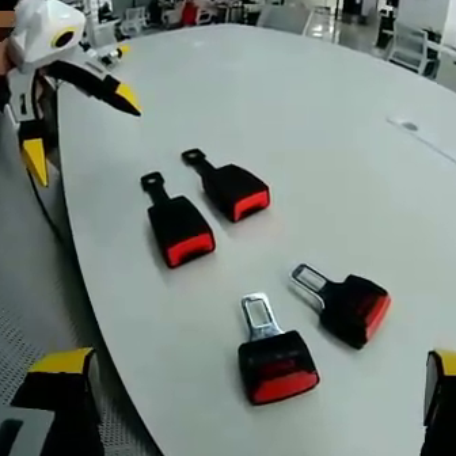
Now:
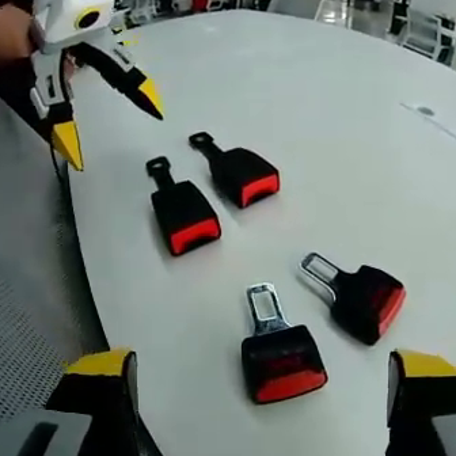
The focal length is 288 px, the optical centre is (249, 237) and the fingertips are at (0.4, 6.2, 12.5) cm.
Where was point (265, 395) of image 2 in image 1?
[261, 396]
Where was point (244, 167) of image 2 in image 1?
[236, 183]
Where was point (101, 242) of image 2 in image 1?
[98, 255]
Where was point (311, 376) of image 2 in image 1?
[304, 377]
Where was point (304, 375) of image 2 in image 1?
[298, 376]
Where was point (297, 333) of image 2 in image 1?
[290, 338]
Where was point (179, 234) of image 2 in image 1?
[175, 247]
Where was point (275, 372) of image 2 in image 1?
[270, 375]
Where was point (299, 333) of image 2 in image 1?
[291, 338]
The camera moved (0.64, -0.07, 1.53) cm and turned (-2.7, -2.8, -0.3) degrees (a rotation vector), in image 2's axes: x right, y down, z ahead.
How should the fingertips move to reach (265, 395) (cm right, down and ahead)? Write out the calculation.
In image 1: (261, 396)
Lens distortion: too large to triangulate
Depth by eye ≈ 17.0 cm
Right of the camera ≈ 1.1 cm
Down from the camera ≈ 10.5 cm
Offset = (right, down, depth) - fingertips = (1.1, 10.5, 17.0) - (0.4, 6.2, 12.5) = (0.7, 4.3, 4.5) cm
Between the fingers? no
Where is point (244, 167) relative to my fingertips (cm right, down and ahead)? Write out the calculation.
In image 1: (236, 183)
Lens distortion: small
With the camera's turn undone = (236, 183) rotated by (2.7, 2.8, 0.3) degrees = (250, 169)
Shift in x = 250 - 244 = 6 px, too small to triangulate
Depth by eye ≈ 29.7 cm
Right of the camera = (x - centre x) × depth / focal length = (244 - 249) × 29.7 / 288 = -0.5 cm
Down from the camera = (y - centre y) × depth / focal length = (167 - 237) × 29.7 / 288 = -7.2 cm
Offset = (right, down, depth) - fingertips = (-0.5, -7.2, 29.7) - (0.4, 6.2, 12.5) = (-0.9, -13.4, 17.2) cm
Between the fingers? no
